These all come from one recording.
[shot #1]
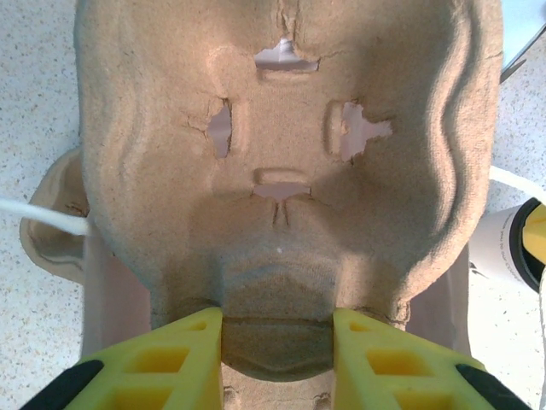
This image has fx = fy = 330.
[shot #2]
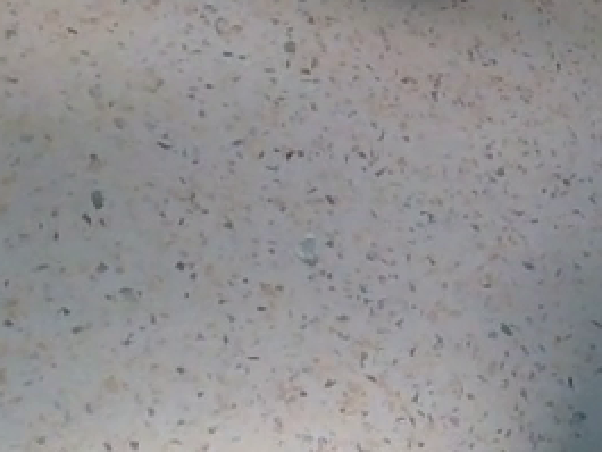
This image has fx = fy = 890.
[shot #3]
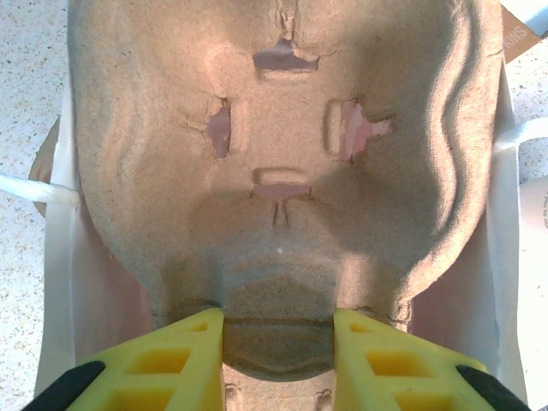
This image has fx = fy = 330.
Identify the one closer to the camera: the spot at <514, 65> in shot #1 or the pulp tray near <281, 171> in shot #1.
The pulp tray near <281, 171> in shot #1
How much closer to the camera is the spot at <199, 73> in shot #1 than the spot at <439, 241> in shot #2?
0.188 m
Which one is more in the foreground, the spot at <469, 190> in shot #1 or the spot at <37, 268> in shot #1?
The spot at <469, 190> in shot #1
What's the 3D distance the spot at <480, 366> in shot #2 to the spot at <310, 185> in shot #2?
0.080 m
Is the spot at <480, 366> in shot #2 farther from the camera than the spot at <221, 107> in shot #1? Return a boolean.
True
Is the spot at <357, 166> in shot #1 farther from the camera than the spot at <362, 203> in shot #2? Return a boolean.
False
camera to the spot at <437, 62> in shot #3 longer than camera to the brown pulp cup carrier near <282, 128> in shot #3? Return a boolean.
False
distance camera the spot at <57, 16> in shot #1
0.384 m
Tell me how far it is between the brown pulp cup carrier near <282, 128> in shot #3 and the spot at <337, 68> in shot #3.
0.027 m
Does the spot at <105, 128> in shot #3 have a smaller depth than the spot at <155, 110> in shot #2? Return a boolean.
True
